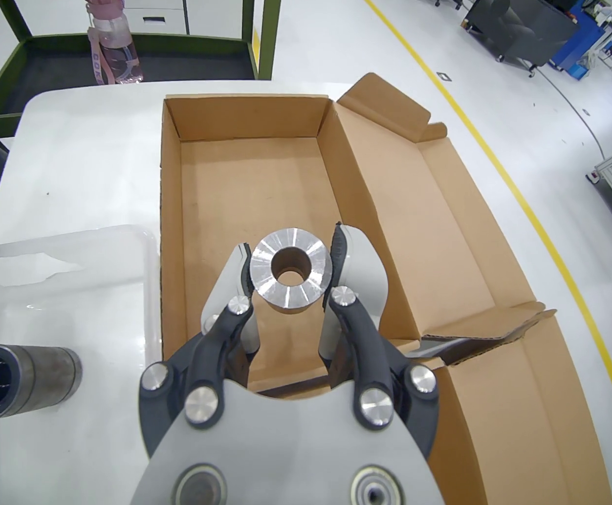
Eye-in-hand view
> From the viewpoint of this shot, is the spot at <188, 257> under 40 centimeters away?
yes
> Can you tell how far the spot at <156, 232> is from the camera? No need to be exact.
approximately 27 centimeters
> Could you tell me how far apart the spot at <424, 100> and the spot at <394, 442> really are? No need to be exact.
approximately 205 centimeters
